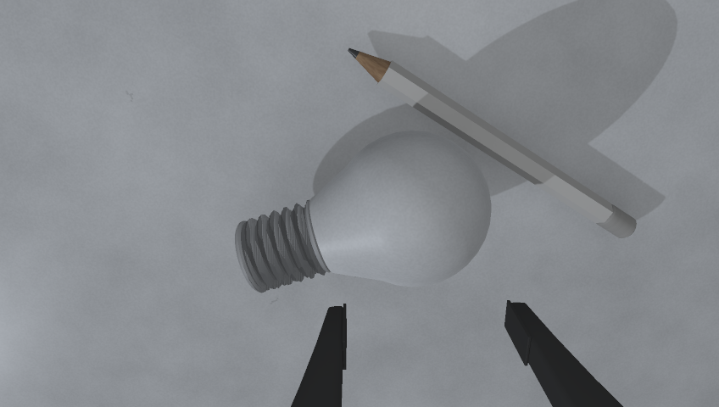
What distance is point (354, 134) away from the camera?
169mm

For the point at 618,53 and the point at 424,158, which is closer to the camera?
the point at 424,158

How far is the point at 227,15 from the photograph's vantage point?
0.154 meters

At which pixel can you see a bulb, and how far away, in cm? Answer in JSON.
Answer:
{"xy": [377, 219], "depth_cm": 13.0}

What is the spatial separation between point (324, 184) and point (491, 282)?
8.1 centimetres

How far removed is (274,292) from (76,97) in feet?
0.334

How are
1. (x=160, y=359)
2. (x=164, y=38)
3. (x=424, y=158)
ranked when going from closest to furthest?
(x=424, y=158), (x=164, y=38), (x=160, y=359)

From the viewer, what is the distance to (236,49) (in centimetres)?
15.8

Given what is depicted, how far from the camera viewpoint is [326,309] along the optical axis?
195 mm

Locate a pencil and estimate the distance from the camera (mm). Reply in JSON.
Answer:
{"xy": [495, 143], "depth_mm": 162}

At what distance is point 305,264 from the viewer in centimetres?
15.0

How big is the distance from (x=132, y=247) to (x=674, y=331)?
0.760 ft

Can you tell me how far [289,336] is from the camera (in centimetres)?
20.0

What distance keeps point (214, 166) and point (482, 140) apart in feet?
0.321

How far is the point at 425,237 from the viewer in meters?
0.129

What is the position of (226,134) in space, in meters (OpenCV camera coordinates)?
(-0.048, -0.025, 0.168)

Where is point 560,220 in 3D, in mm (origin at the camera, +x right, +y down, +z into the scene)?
(79, 7, 183)

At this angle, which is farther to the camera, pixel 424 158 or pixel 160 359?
pixel 160 359

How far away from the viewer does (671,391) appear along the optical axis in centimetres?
21.5
